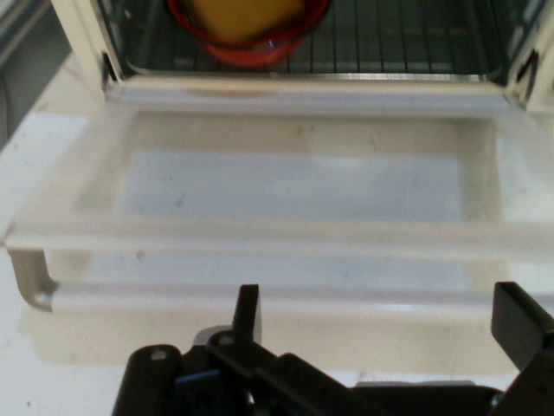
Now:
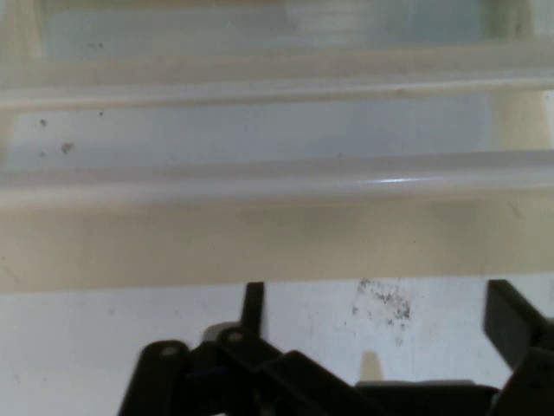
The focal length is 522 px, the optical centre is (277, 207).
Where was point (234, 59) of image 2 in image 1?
[270, 193]
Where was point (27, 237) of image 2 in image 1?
[108, 326]
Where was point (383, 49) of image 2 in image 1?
[384, 192]
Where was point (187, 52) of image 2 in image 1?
[235, 186]
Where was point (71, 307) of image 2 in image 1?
hidden
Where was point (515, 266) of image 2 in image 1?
[482, 369]
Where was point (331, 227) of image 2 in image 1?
[340, 330]
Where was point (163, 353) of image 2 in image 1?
on the gripper
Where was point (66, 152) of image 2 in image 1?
[140, 260]
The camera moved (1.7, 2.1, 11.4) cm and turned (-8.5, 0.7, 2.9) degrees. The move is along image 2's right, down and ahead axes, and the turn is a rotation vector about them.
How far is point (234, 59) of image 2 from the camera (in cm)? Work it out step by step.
Same point in image 1: (270, 193)
Lens distortion: small
With the camera's turn undone = (270, 193) rotated by (8.5, -0.7, -2.9) degrees = (261, 115)
Disparity in y = 115 - 59 = 56 px
Pixels from centre = 115 - 207 = -92 px
Depth = (focal length × move down - pixels from centre × move ahead) / disparity = (522 × 2.1 - (-92) × 11.4) / 56 = (1096.2 - (-1048.8)) / 56 = 2145 / 56 = 38.3 cm
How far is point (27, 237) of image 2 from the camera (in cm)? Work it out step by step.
Same point in image 1: (108, 326)
Lens distortion: small
With the camera's turn undone = (108, 326) rotated by (8.5, -0.7, -2.9) degrees = (109, 255)
Disparity in x = 109 - 27 = 82 px
Pixels from centre = 109 - 277 = -168 px
Depth = (focal length × move right - pixels from centre × move ahead) / disparity = (522 × 1.7 - (-168) × 11.4) / 82 = (887.4 - (-1915.2)) / 82 = 2802.6 / 82 = 34.2 cm
